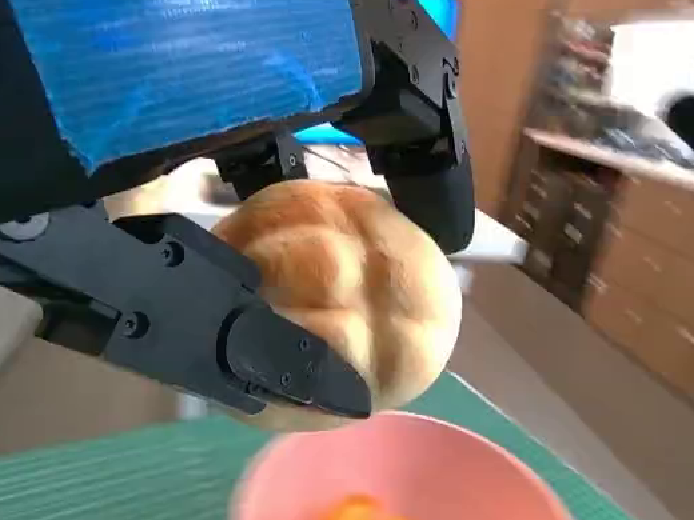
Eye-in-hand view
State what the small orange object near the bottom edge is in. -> The orange object is in the pink bowl.
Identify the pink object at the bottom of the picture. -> A pink bowl
Need depth of pixel column 497, row 428 from the camera. Give it in centimeters. Leave out the unit. -> 55
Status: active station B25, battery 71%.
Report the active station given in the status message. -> The active station is B25.
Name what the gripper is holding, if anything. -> A round bread bun
is the bun at column 351, row 296 further away than 30 centimeters from cam -> No.
